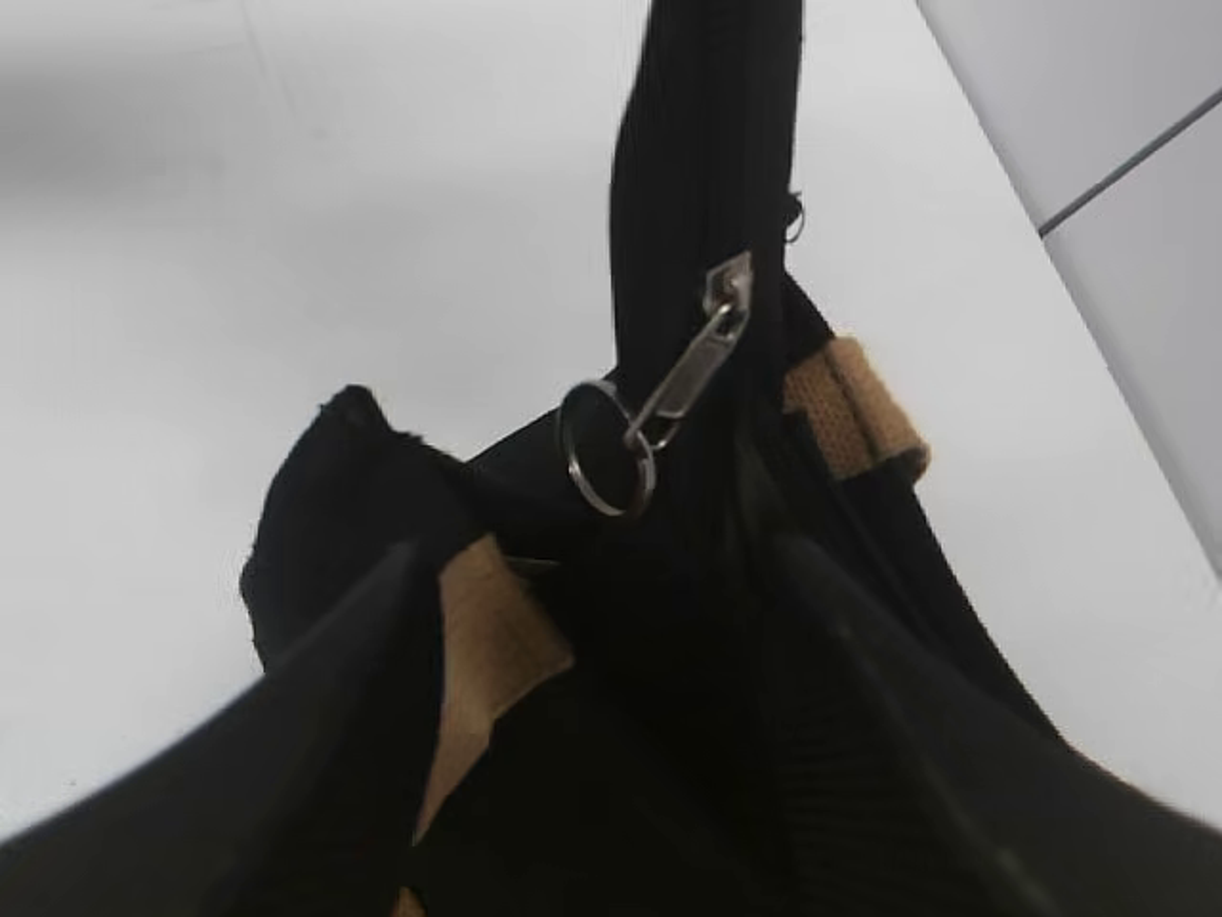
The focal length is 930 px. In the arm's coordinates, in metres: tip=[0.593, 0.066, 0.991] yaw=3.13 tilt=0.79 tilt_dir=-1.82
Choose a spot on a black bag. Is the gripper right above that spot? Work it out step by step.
Black bag: pixel (728, 698)
Going straight down, the gripper lands at: (550, 650)
Error right in the image ≈ 0.030 m
Error up in the image ≈ -0.009 m
Image right, in the arm's axes = (cos(yaw), sin(yaw)) = (cos(3.13), sin(3.13)) = (-1.000, 0.012)
Image up, in the arm's axes = (-sin(yaw), cos(yaw)) = (-0.012, -1.000)
Move = error right × image right + error up × image up = 0.030 × (-1.000, 0.012) + (-0.009) × (-0.012, -1.000) = (-0.030, 0.009) m
New position = tip + move = (0.593, 0.066) + (-0.030, 0.009) = (0.563, 0.075) m
Length of the move = √((-0.030)² + 0.009²) = 0.031 m
Lined up (within 0.02 m)? 0.031 ≥ 0.02, so no
